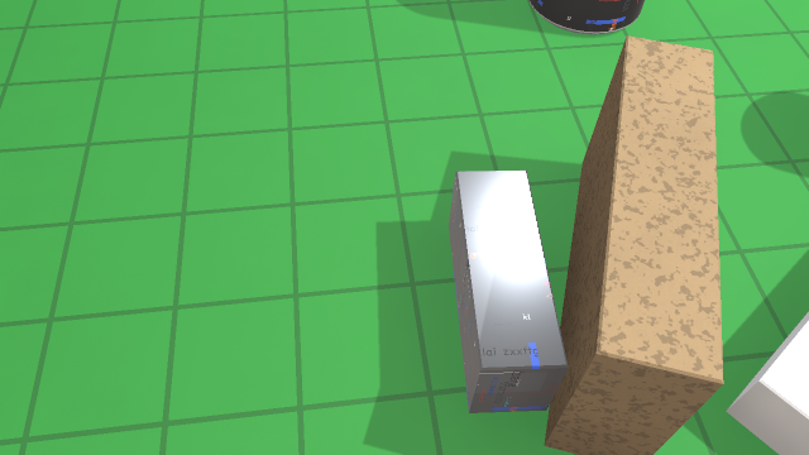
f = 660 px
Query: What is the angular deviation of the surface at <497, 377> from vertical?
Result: 0°
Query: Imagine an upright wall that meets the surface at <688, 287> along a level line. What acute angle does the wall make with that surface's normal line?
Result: 0°
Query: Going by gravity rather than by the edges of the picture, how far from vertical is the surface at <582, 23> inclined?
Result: 0°
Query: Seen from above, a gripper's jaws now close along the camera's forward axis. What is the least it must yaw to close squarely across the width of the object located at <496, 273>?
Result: 87°
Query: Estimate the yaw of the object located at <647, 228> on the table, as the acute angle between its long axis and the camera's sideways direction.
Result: 75°
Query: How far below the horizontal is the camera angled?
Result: 53°
